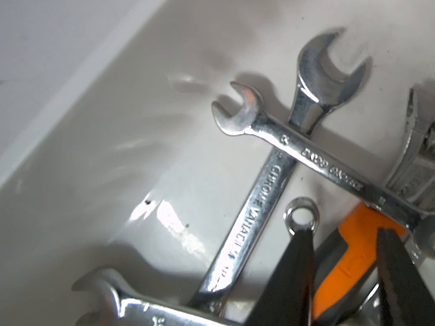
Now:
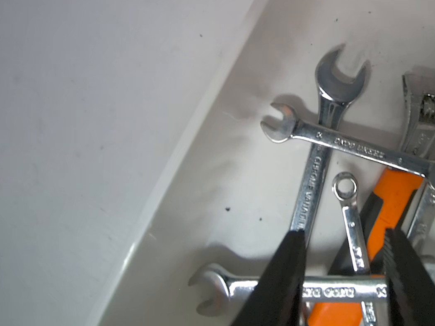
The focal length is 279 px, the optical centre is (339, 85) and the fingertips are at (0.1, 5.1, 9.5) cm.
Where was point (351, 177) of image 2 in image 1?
[311, 207]
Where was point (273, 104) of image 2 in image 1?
[234, 83]
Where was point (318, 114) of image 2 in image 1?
[290, 111]
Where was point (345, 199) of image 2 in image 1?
[298, 233]
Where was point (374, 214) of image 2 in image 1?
[332, 260]
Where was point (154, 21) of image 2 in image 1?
out of view
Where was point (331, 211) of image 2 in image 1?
[278, 240]
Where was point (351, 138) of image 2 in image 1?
[325, 154]
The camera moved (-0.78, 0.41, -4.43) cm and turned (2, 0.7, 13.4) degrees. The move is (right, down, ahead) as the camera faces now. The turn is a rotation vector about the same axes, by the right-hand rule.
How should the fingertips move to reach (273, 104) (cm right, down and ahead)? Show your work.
Match in image 1: (234, 83)
Lens distortion: small
Without the rotation = (234, 83) rotated by (-2, -0.7, -13.4) degrees = (233, 118)
Parallax in x = 233 - 273 = -40 px
Pixels from centre = 233 - 339 = -106 px
Depth = (focal length · move right - pixels from centre · move ahead) / parallax = (279 · (-0.78) - (-106) · (-4.43)) / (-40) = (-217.62 - 469.58) / (-40) = -687.2 / (-40) = 17.2 cm
Right of the camera = (x - centre x) · depth / focal length = (273 - 339) · 17.2 / 279 = -4.1 cm
Down from the camera = (y - centre y) · depth / focal length = (104 - 85) · 17.2 / 279 = 1.2 cm
From the fingertips = (right, down, depth) - fingertips = (-4.1, 1.2, 17.2) - (0.1, 5.1, 9.5) = (-4.2, -3.9, 7.7) cm
Between the fingers? no
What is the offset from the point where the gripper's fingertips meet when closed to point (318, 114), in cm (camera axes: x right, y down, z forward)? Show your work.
Match in image 1: (290, 111)
Lens distortion: small
Without the rotation = (290, 111) rotated by (-2, -0.7, -13.4) degrees = (295, 132)
Parallax in x = 295 - 318 = -23 px
Pixels from centre = 295 - 339 = -44 px
Depth = (focal length · move right - pixels from centre · move ahead) / parallax = (279 · (-0.78) - (-44) · (-4.43)) / (-23) = (-217.62 - 194.92) / (-23) = -412.54 / (-23) = 17.9 cm
Right of the camera ≈ -1.3 cm
Down from the camera ≈ 1.7 cm
From the fingertips = (right, down, depth) - fingertips = (-1.3, 1.7, 17.9) - (0.1, 5.1, 9.5) = (-1.4, -3.4, 8.4) cm
Between the fingers? no
